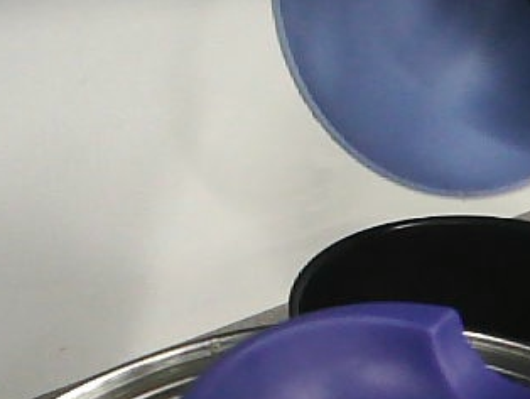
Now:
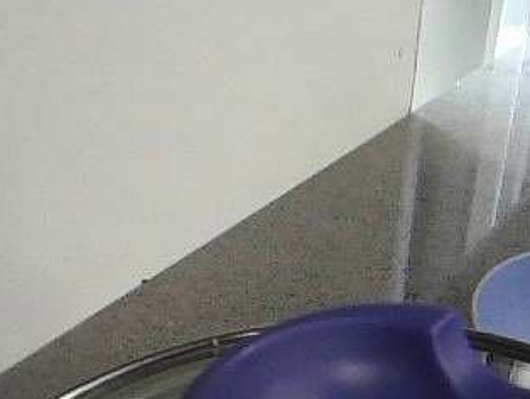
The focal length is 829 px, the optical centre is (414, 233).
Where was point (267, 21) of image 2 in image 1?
out of view
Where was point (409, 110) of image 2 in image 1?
out of view
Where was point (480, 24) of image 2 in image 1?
out of view
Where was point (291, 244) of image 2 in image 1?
out of view
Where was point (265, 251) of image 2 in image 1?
out of view
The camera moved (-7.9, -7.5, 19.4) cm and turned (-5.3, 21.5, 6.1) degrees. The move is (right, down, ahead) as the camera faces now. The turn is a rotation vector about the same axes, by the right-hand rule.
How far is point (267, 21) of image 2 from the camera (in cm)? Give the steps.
Match in image 1: out of view, so can't triangulate
Depth by eye ≈ 50.5 cm
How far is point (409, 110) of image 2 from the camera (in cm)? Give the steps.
Match in image 1: out of view, so can't triangulate
Depth by eye ≈ 75.3 cm
